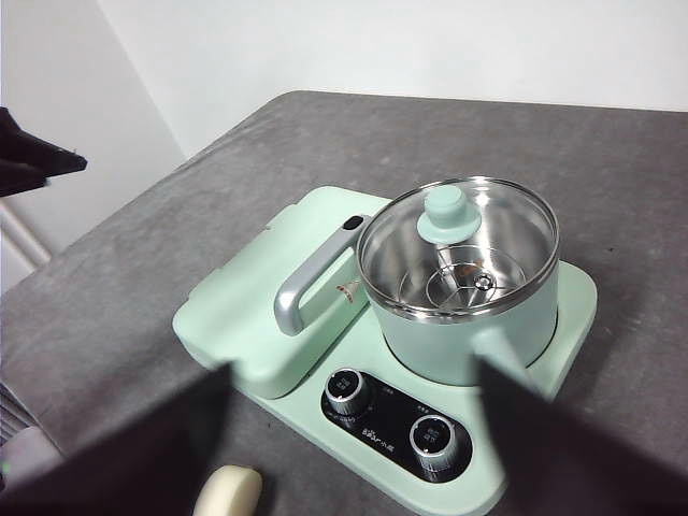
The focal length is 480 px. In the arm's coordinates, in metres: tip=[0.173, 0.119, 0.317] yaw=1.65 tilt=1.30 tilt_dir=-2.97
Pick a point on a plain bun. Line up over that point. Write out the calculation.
Plain bun: pixel (228, 492)
Spot straight below the gripper: below the picture
Offset right in the picture ≈ -0.182 m
Offset up in the picture ≈ 0.117 m
Picture right, in the arm's axes = (cos(yaw), sin(yaw)) = (cos(1.65), sin(1.65)) = (-0.079, 0.997)
Picture up, in the arm's axes = (-sin(yaw), cos(yaw)) = (-0.997, -0.079)
Move = offset right × picture right + offset up × picture up = -0.182 × (-0.079, 0.997) + 0.117 × (-0.997, -0.079) = (-0.102, -0.191) m
Target = tip + move = (0.173, 0.119) + (-0.102, -0.191) = (0.071, -0.072) m
Length of the move = √((-0.102)² + (-0.191)²) = 0.217 m
Lined up before moving (within 0.02 m)? 0.217 ≥ 0.02, so no
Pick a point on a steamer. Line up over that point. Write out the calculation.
Steamer: pixel (463, 280)
Spot straight below the gripper: below the picture
Offset right in the picture ≈ 0.040 m
Offset up in the picture ≈ 0.221 m
Picture right, in the arm's axes = (cos(yaw), sin(yaw)) = (cos(1.65), sin(1.65)) = (-0.079, 0.997)
Picture up, in the arm's axes = (-sin(yaw), cos(yaw)) = (-0.997, -0.079)
Move = offset right × picture right + offset up × picture up = 0.040 × (-0.079, 0.997) + 0.221 × (-0.997, -0.079) = (-0.223, 0.022) m
Target = tip + move = (0.173, 0.119) + (-0.223, 0.022) = (-0.050, 0.141) m
Length of the move = √((-0.223)² + 0.022²) = 0.224 m
Lined up before moving (within 0.02 m)? 0.224 ≥ 0.02, so no
